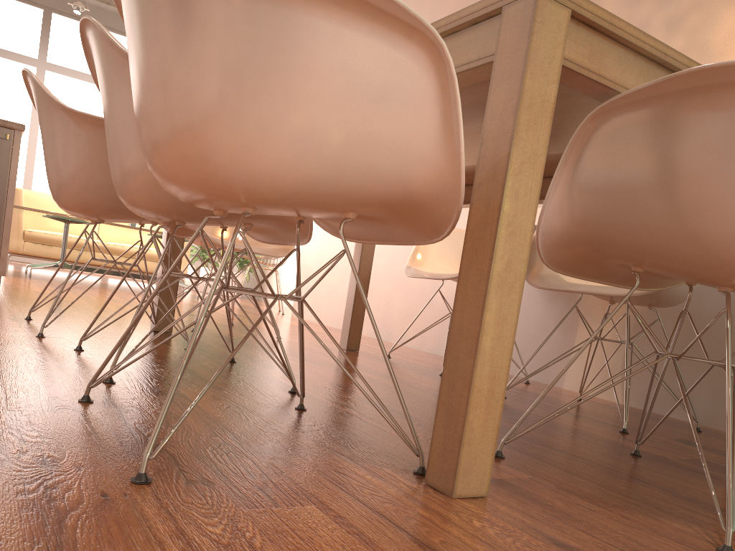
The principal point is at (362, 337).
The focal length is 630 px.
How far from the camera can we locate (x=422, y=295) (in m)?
3.98

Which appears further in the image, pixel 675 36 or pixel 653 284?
pixel 675 36

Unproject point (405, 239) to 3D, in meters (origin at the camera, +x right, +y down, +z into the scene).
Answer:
(0.08, -0.19, 1.25)

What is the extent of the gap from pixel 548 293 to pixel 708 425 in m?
0.99

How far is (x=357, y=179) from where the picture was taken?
1.00 metres

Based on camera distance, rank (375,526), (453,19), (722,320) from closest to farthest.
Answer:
(375,526) < (453,19) < (722,320)

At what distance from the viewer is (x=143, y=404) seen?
4.33 feet

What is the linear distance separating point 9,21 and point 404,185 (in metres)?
8.49

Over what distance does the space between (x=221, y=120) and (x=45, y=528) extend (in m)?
0.58

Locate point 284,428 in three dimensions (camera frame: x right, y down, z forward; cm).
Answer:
(-16, 19, 130)

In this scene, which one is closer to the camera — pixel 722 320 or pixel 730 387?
pixel 730 387

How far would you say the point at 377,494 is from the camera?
0.96 meters

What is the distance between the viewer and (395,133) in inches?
38.5

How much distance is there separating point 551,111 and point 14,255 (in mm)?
6488

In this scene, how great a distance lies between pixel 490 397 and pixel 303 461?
33cm

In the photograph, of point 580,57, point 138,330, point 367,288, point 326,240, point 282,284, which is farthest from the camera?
point 282,284

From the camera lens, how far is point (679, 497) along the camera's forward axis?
48.7 inches

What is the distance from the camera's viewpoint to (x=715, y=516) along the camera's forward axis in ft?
3.73

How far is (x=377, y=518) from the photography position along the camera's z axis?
0.86m

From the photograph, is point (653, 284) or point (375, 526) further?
point (653, 284)

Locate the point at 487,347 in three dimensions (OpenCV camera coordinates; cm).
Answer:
(20, 2, 99)

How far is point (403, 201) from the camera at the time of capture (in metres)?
1.07

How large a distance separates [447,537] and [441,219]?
1.73ft
